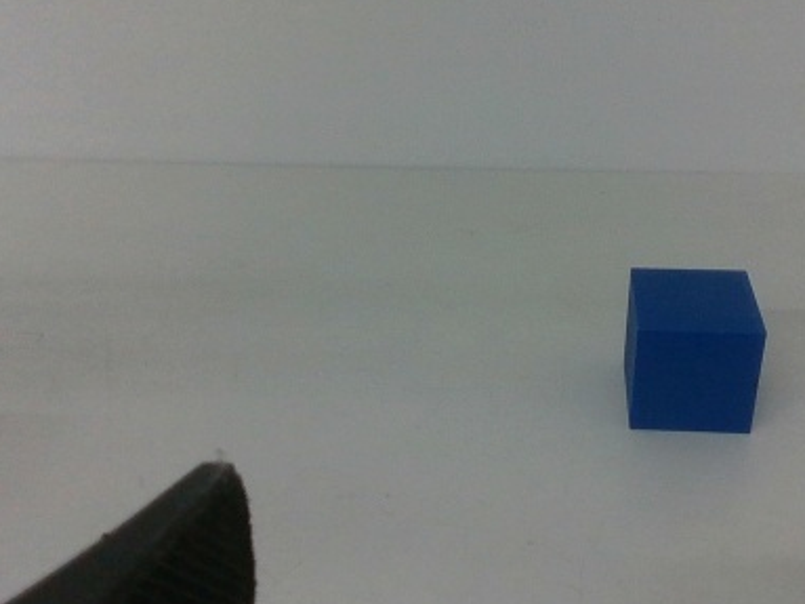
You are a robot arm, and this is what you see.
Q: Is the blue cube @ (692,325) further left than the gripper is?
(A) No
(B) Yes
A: A
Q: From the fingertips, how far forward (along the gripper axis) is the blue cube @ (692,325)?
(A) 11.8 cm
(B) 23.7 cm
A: B
